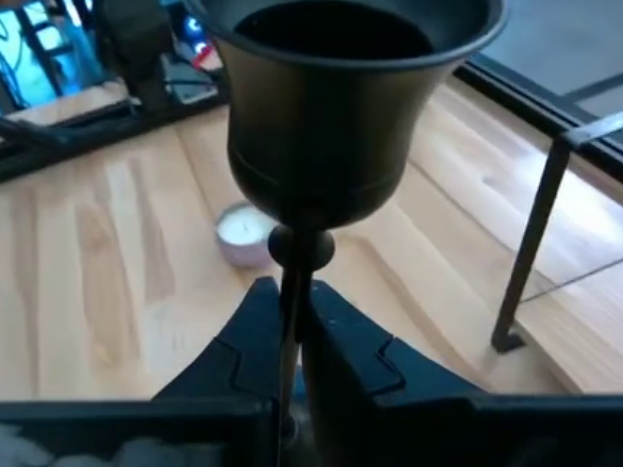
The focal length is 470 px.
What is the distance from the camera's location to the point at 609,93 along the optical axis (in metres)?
1.98

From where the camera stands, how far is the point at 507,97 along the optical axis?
554mm

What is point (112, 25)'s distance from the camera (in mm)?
493

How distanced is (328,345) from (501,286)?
349mm

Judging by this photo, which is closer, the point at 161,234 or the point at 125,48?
the point at 161,234

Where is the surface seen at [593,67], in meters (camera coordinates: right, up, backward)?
(1.181, 0.705, -2.116)

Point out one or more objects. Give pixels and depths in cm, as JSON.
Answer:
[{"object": "cup", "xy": [344, 73], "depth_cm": 5.4}]

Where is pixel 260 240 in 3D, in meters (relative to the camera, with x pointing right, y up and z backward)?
(-0.045, -0.005, -0.404)

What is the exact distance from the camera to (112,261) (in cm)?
44.7

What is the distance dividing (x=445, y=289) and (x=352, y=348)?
33.8 cm

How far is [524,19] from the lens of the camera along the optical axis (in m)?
2.49

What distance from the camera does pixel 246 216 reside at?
43.0 cm

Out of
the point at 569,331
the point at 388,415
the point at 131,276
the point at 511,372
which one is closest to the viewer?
the point at 388,415

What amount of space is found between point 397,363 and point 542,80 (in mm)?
2338

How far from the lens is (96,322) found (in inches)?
15.64

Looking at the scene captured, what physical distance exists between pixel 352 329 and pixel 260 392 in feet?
0.08

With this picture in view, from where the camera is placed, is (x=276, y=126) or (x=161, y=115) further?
(x=161, y=115)

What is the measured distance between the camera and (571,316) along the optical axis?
1.045ft
